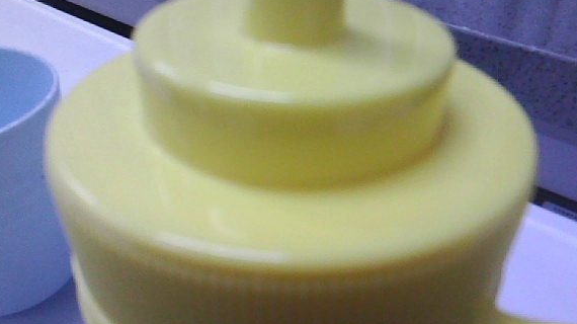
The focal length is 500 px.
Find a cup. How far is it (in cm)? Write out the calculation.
Pixel: (15, 263)
Endpoints: (15, 50), (15, 312)
Size in the image = 312 − 50 = 262 px
Real size ≈ 9.8 cm
Depth = focal length × real size ÷ size in the image = 500 × 9.8 ÷ 262 = 18.7 cm
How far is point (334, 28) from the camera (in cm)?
5.8
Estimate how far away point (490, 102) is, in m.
0.07
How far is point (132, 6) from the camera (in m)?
0.48
